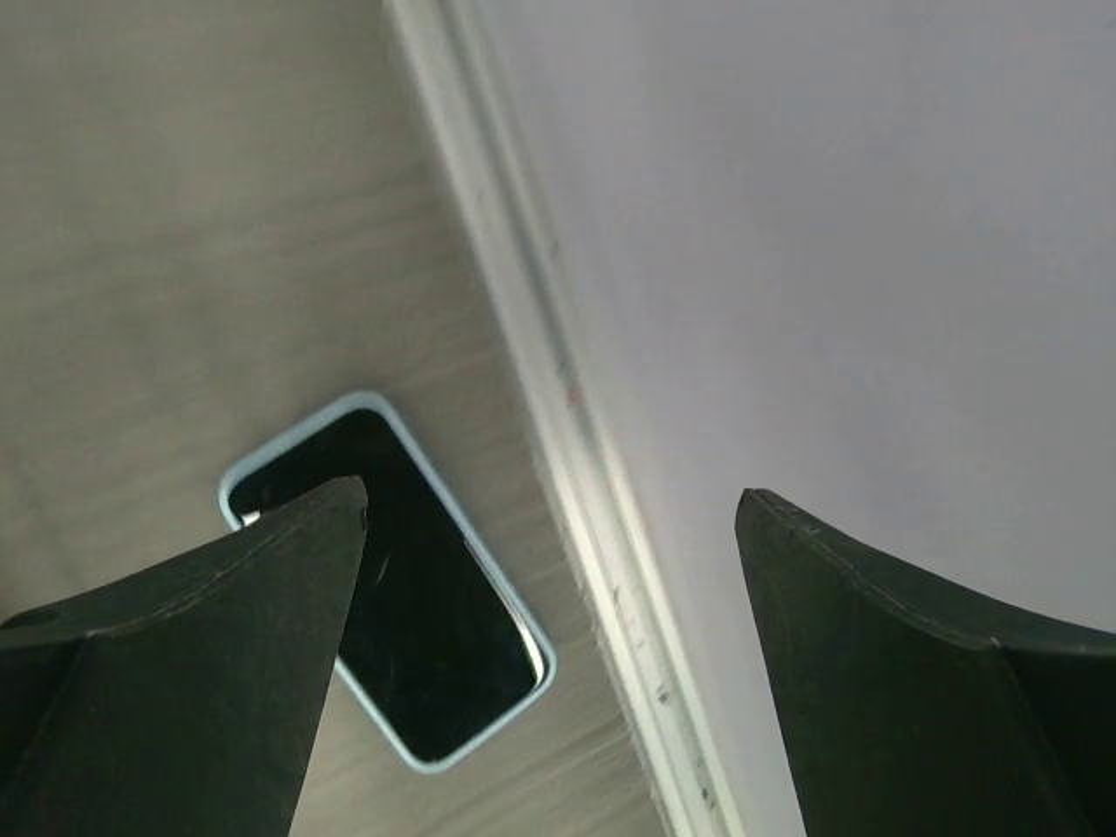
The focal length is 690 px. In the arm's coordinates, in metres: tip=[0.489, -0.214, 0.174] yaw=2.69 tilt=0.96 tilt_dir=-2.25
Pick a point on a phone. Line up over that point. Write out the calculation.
Phone: at (443, 654)
Spot straight below the gripper: (442, 475)
Gap right in the image: about 0.001 m
Gap up in the image: about -0.076 m
Image right, in the arm's axes = (cos(yaw), sin(yaw)) = (cos(2.69), sin(2.69)) = (-0.900, 0.436)
Image up, in the arm's axes = (-sin(yaw), cos(yaw)) = (-0.436, -0.900)
Move = gap right * image right + gap up * image up = 0.001 * (-0.900, 0.436) + (-0.076) * (-0.436, -0.900) = (0.032, 0.069) m
New position = tip + move = (0.489, -0.214) + (0.032, 0.069) = (0.521, -0.145) m
Length of the move = sqrt(0.032^2 + 0.069^2) = 0.076 m
Lined up to begin with (within 0.02 m)? 0.076 >= 0.02, so no
